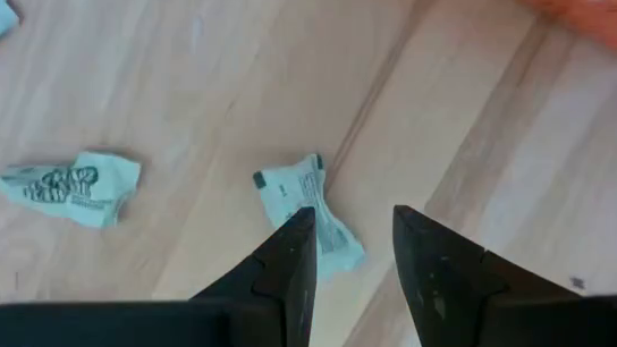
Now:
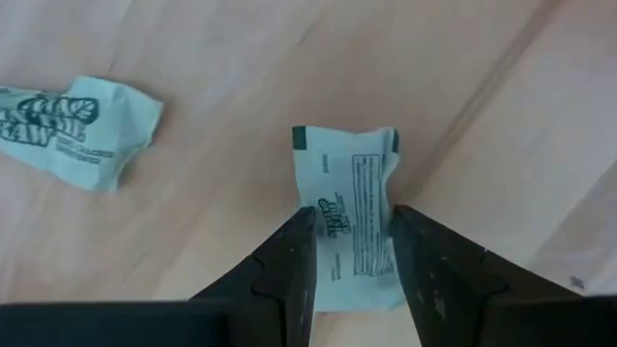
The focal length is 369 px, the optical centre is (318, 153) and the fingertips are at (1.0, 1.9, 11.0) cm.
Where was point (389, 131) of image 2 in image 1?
[313, 156]
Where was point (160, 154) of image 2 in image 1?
[144, 197]
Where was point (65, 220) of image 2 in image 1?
[83, 250]
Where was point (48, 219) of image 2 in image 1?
[71, 251]
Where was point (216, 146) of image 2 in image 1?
[181, 187]
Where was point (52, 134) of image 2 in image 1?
[67, 193]
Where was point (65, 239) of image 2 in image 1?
[85, 263]
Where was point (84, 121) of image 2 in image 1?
[89, 183]
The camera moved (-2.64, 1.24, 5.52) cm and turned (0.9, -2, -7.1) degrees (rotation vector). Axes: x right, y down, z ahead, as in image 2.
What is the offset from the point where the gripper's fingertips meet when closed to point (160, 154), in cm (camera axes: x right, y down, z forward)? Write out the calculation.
Match in image 1: (144, 197)
Lens distortion: small
With the camera's turn undone = (144, 197) rotated by (-0.9, 2, 7.1) degrees = (155, 181)
Parallax in y = 181 - 154 = 27 px
Pixels from centre = 181 - 153 = 28 px
Depth = (focal length * move down - pixels from centre * move ahead) / parallax = (369 * 1.24 - 28 * 5.52) / 27 = (457.56 - 154.56) / 27 = 303 / 27 = 11.2 cm
Right of the camera = (x - centre x) * depth / focal length = (160 - 318) * 11.2 / 369 = -4.8 cm
Down from the camera = (y - centre y) * depth / focal length = (154 - 153) * 11.2 / 369 = 0.0 cm
Offset = (right, down, depth) - fingertips = (-4.8, 0.0, 11.2) - (1.0, 1.9, 11.0) = (-5.8, -1.9, 0.2) cm
Would closing now pinch that exact spot? no
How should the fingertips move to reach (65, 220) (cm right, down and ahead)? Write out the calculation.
Match in image 1: (83, 250)
Lens distortion: small
With the camera's turn undone = (83, 250) rotated by (-0.9, 2, 7.1) degrees = (90, 226)
Parallax in x = 90 - 65 = 25 px
Pixels from centre = 90 - 318 = -228 px
Depth = (focal length * move right - pixels from centre * move ahead) / parallax = (369 * (-2.64) - (-228) * 5.52) / 25 = (-974.16 - (-1258.56)) / 25 = 284.4 / 25 = 11.4 cm
Right of the camera = (x - centre x) * depth / focal length = (65 - 318) * 11.4 / 369 = -7.8 cm
Down from the camera = (y - centre y) * depth / focal length = (220 - 153) * 11.4 / 369 = 2.1 cm
Offset = (right, down, depth) - fingertips = (-7.8, 2.1, 11.4) - (1.0, 1.9, 11.0) = (-8.8, 0.2, 0.4) cm
Would closing now pinch that exact spot? no
